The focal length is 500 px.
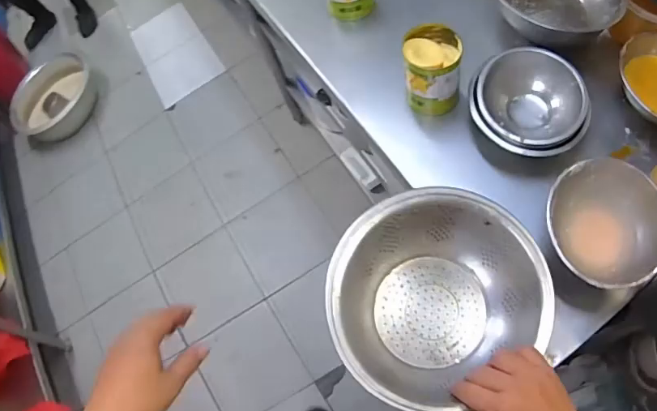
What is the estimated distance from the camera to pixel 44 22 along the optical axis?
246.7 centimetres

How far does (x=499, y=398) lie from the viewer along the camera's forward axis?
42.1 cm

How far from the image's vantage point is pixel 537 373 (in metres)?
0.432

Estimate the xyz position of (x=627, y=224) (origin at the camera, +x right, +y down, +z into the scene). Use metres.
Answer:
(0.394, 0.028, 0.576)

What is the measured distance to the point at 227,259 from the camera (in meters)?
1.677

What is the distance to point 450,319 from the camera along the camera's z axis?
551 mm

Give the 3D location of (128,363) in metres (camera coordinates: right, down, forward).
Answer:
(-0.185, 0.147, 0.421)

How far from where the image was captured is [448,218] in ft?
1.789

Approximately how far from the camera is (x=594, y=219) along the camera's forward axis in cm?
58.0

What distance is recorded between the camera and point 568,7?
2.438 feet

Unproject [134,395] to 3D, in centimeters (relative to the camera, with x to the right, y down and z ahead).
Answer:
(-17.7, 17.5, 41.0)

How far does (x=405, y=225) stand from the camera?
1.829 feet
